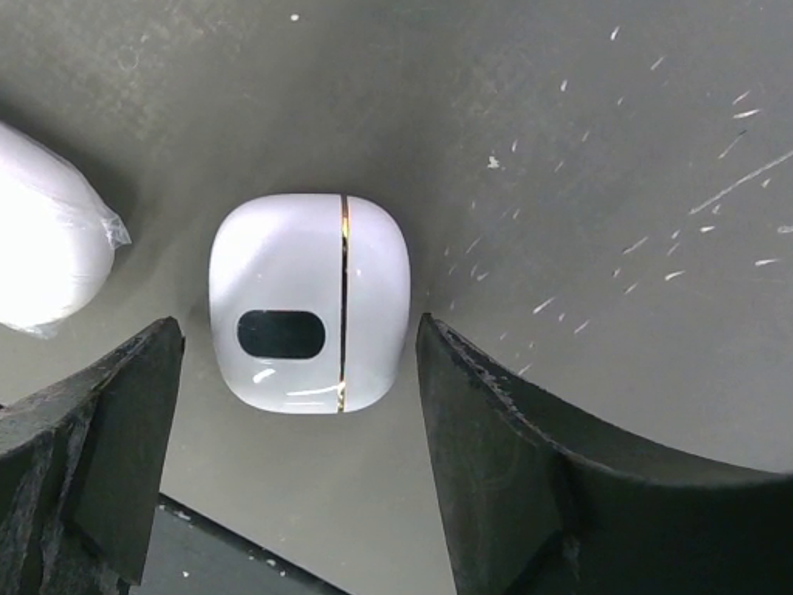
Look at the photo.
The depth of the white charging case at (308, 288) is 0.130 metres.
